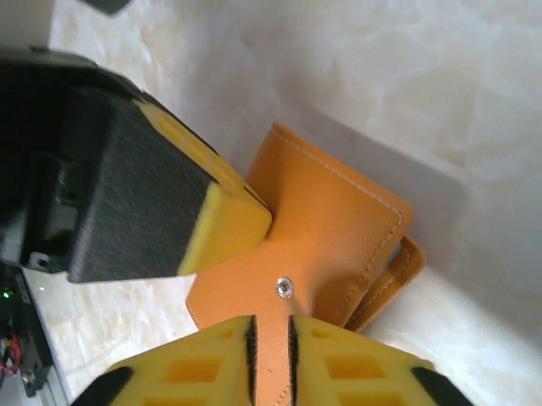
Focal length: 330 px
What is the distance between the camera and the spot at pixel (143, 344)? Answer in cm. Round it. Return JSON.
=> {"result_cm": 23}
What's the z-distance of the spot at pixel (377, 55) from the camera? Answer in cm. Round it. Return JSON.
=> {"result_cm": 12}
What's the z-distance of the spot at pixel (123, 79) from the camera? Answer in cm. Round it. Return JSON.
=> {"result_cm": 12}
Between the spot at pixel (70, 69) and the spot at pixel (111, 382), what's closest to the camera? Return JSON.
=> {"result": "spot at pixel (111, 382)"}
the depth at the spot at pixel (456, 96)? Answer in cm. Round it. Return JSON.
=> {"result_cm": 11}
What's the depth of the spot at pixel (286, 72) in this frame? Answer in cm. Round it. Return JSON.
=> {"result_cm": 15}
